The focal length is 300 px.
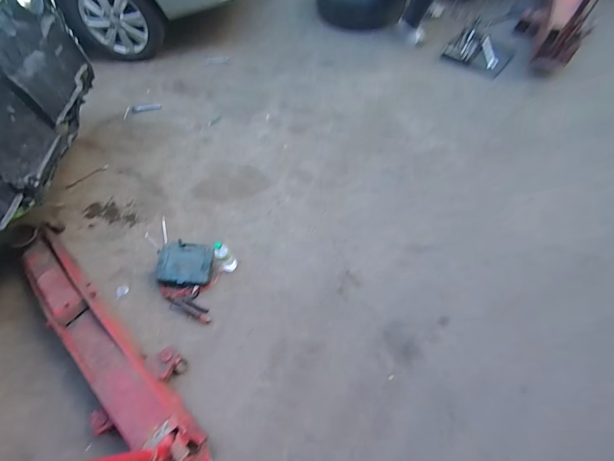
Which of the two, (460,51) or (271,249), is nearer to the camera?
(271,249)

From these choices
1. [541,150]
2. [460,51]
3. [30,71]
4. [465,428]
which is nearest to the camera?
[465,428]

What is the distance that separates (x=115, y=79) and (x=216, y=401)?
2051 mm

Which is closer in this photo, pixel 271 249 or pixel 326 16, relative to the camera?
pixel 271 249

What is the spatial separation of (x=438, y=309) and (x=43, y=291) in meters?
1.565

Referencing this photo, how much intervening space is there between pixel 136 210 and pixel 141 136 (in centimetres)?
49.5

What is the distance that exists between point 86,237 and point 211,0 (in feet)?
5.077

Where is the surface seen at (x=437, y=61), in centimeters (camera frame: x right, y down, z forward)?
(83.2, -107.9, 193.8)

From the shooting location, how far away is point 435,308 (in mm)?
1262

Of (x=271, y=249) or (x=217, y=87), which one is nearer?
(x=271, y=249)

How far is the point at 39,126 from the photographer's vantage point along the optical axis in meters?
1.239

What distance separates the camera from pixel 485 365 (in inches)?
44.84

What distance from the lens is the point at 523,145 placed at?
1576 millimetres

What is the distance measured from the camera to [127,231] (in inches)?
58.10

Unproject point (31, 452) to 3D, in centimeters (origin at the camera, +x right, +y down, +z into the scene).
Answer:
(-93.5, 75.3, 103.1)

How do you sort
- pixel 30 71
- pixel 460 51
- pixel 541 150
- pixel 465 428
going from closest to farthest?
1. pixel 465 428
2. pixel 30 71
3. pixel 541 150
4. pixel 460 51

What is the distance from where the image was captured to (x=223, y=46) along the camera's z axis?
2087 millimetres

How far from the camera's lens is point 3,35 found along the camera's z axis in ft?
3.600

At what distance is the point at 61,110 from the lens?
1.313 m

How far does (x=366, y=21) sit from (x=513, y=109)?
3.649ft

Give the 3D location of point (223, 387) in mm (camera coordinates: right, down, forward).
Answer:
(-312, 585, 1131)

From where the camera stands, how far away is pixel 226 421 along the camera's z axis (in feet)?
3.529

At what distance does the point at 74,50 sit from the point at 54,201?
73.5 centimetres
